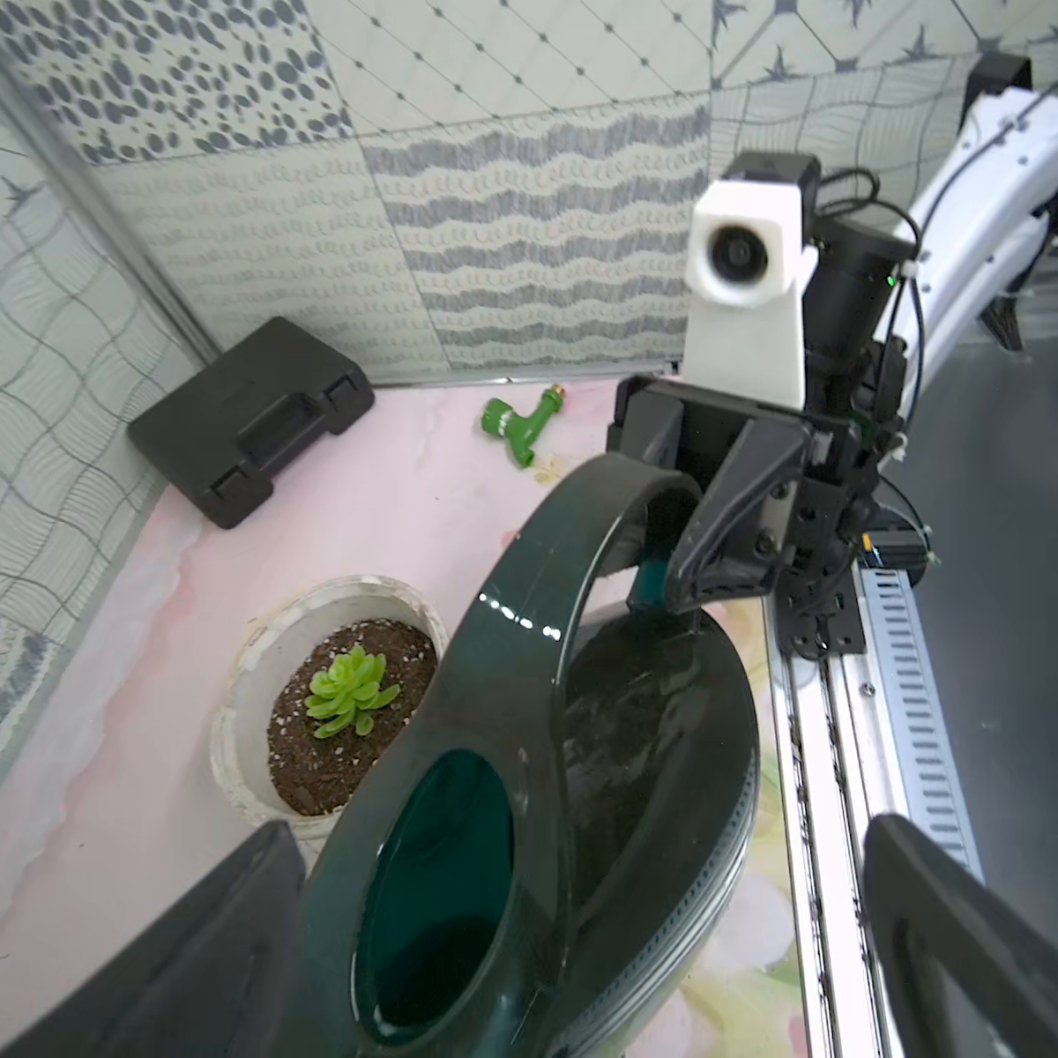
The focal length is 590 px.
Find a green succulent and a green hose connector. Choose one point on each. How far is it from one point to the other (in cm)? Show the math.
Green succulent: pixel (350, 696), depth ≈ 41.9 cm
Green hose connector: pixel (515, 428), depth ≈ 67.9 cm
Offset across the image ≈ 23.0 cm
Depth offset = 67.9 - 41.9 = 26.0 cm
Distance = √(offset across the image² + depth offset²) = √(23.0² + 26.0²) = 34.7 cm
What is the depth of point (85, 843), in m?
0.515
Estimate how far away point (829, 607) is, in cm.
52.9
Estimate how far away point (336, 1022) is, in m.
0.139
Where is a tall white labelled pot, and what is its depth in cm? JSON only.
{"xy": [350, 600], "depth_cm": 45.9}
